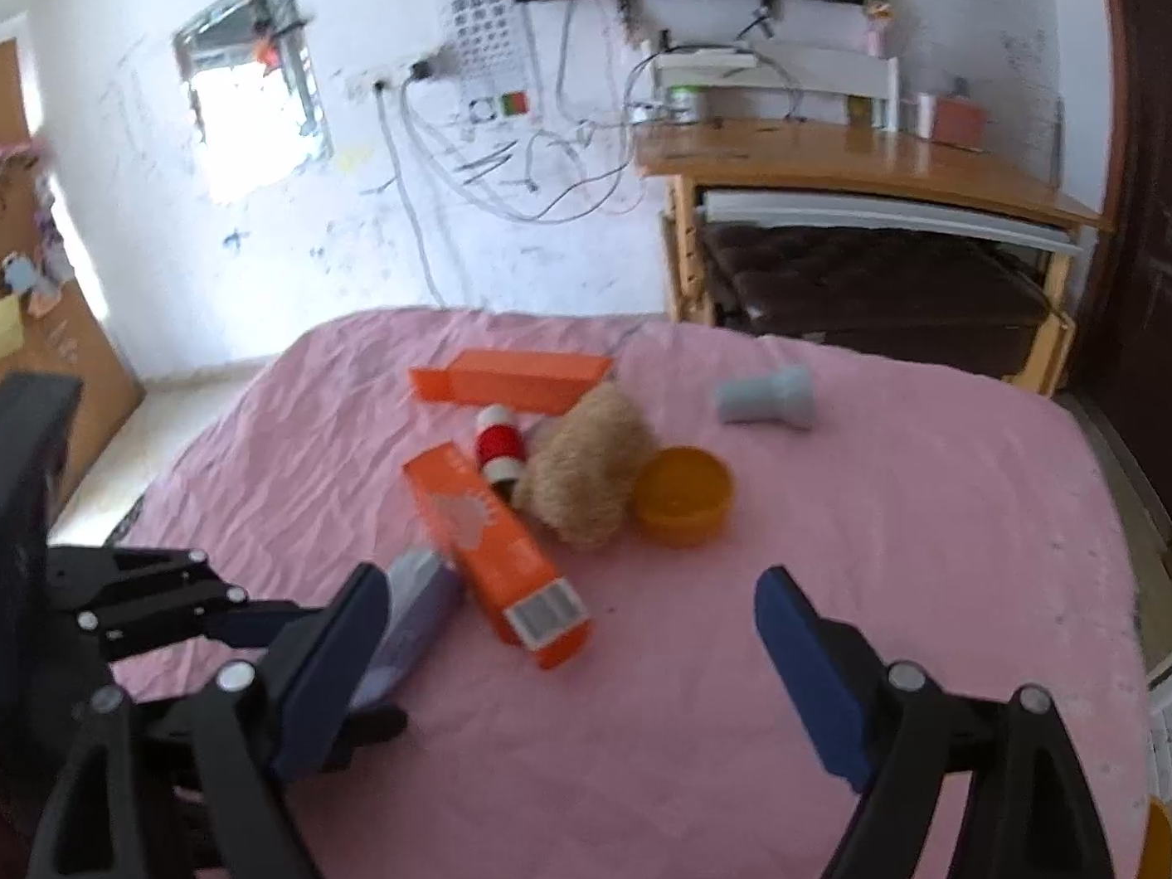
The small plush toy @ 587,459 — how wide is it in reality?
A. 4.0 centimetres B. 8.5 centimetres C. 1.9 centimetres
A
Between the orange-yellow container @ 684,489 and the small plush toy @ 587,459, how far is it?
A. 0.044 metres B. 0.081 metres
A
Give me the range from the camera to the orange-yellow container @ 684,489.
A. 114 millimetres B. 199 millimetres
B
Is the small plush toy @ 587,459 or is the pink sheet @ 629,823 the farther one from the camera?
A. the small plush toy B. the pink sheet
A
